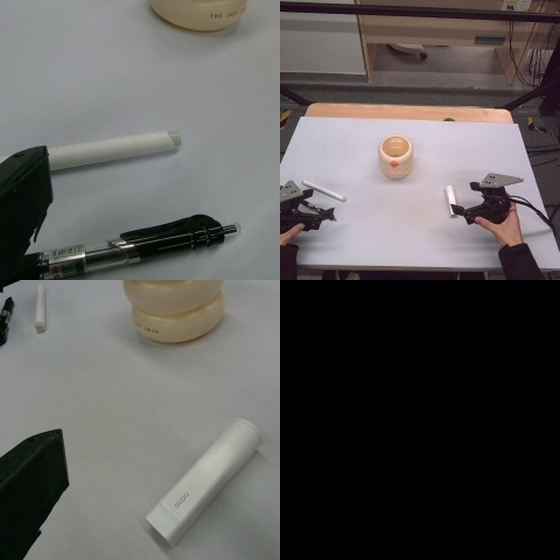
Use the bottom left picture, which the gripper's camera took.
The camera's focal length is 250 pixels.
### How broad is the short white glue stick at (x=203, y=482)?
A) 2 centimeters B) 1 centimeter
A) 2 centimeters

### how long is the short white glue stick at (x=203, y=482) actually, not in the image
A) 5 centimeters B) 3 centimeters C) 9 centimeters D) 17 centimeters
C) 9 centimeters

